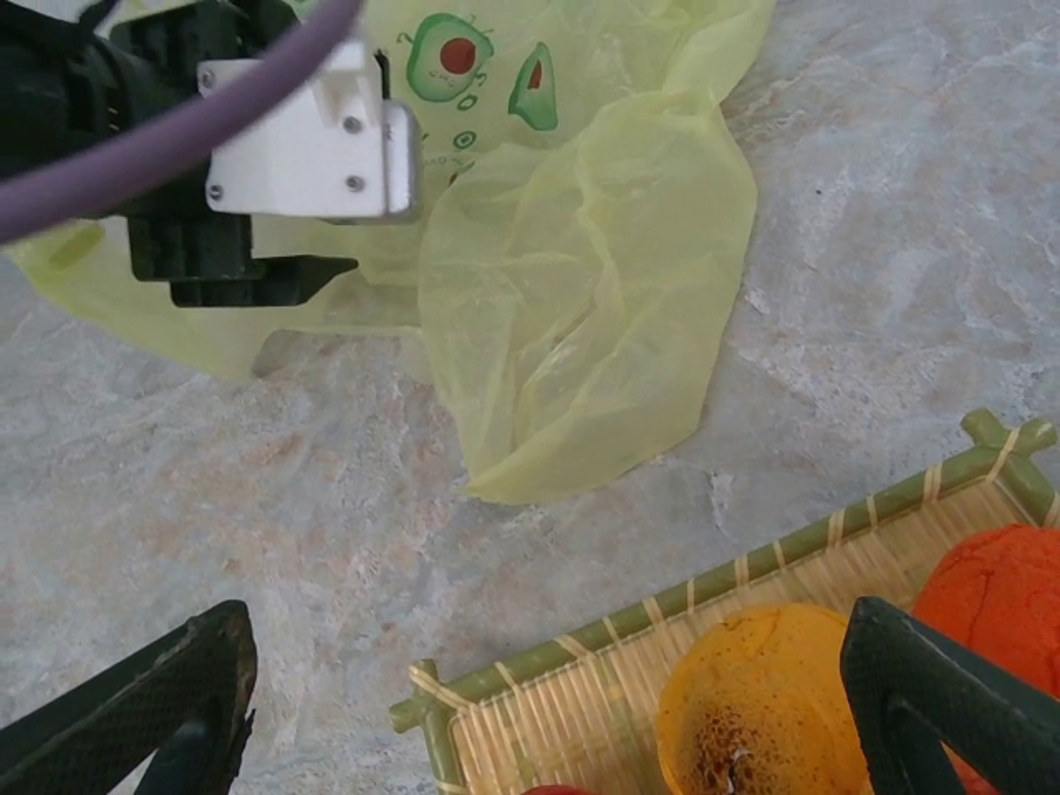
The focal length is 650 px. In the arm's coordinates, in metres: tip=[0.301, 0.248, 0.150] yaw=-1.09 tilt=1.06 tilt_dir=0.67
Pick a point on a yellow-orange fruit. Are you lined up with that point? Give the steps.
Yellow-orange fruit: at (754, 703)
Going straight down, the gripper lands at: (663, 717)
Gap right in the picture ≈ 0.025 m
Gap up in the picture ≈ -0.002 m
Picture right, in the arm's axes = (cos(yaw), sin(yaw)) = (cos(-1.09), sin(-1.09)) = (0.462, -0.887)
Picture up, in the arm's axes = (-sin(yaw), cos(yaw)) = (0.887, 0.462)
Move = gap right × picture right + gap up × picture up = 0.025 × (0.462, -0.887) + (-0.002) × (0.887, 0.462) = (0.010, -0.023) m
New position = tip + move = (0.301, 0.248) + (0.010, -0.023) = (0.311, 0.225) m
Length of the move = √(0.010² + (-0.023)²) = 0.025 m
Lined up (within 0.02 m)? 0.025 ≥ 0.02, so no
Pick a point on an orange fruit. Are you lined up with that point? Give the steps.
Orange fruit: at (1011, 603)
Going straight down, the gripper lands at: (663, 717)
Gap right in the picture ≈ 0.084 m
Gap up in the picture ≈ 0.018 m
Picture right, in the arm's axes = (cos(yaw), sin(yaw)) = (cos(-1.09), sin(-1.09)) = (0.462, -0.887)
Picture up, in the arm's axes = (-sin(yaw), cos(yaw)) = (0.887, 0.462)
Move = gap right × picture right + gap up × picture up = 0.084 × (0.462, -0.887) + 0.018 × (0.887, 0.462) = (0.055, -0.066) m
New position = tip + move = (0.301, 0.248) + (0.055, -0.066) = (0.356, 0.182) m
Length of the move = √(0.055² + (-0.066)²) = 0.086 m
Lined up (within 0.02 m)? 0.086 ≥ 0.02, so no
